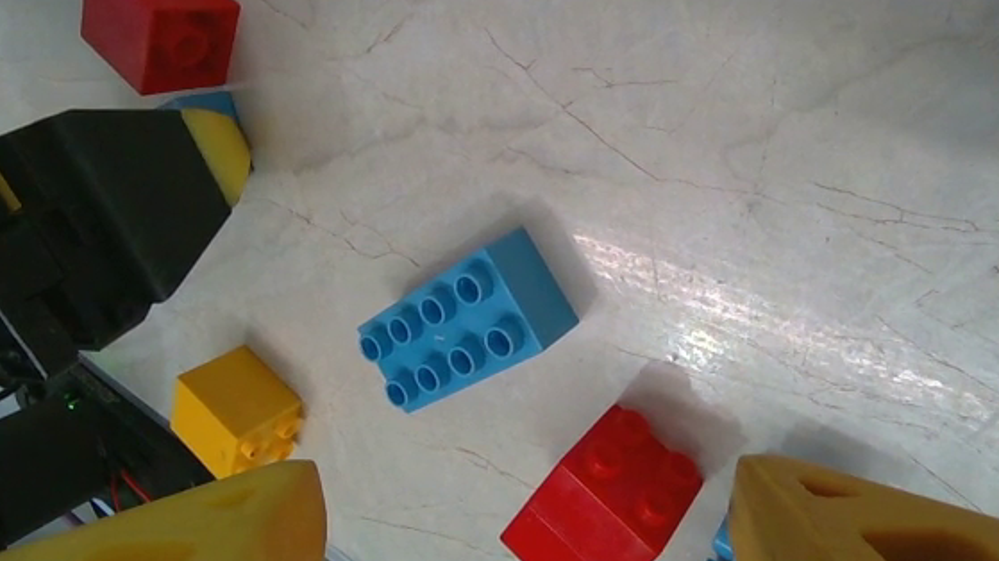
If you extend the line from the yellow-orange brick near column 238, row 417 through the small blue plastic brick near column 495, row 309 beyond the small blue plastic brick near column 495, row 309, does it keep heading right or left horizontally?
right

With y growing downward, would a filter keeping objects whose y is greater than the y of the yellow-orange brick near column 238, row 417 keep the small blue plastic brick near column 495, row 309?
no

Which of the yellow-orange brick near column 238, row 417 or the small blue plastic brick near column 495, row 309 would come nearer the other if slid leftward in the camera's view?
the small blue plastic brick

